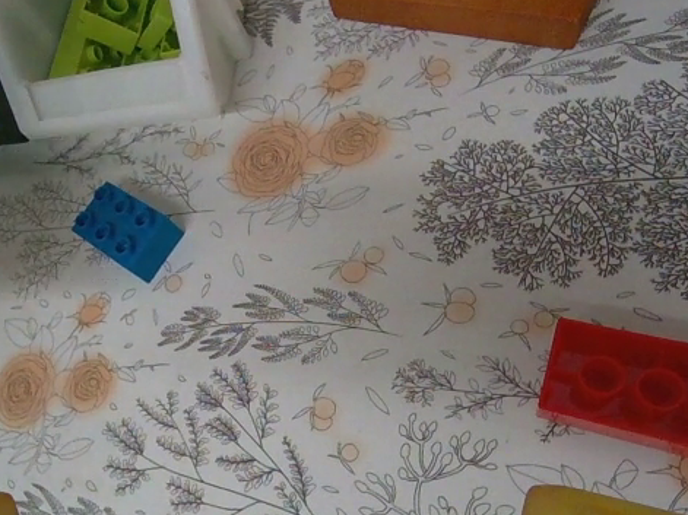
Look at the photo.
A person stands opposite the camera, facing it. Is 'reach right from the blue brick @ (130, 231)' the right advice for getting the red brick @ (640, 387)? no
If the camera moved only as far as the red brick @ (640, 387) is away, would it still fall short of the blue brick @ (130, 231)? yes
To blur out the red brick @ (640, 387) for privacy, which half of the image should I blur, right or left? right
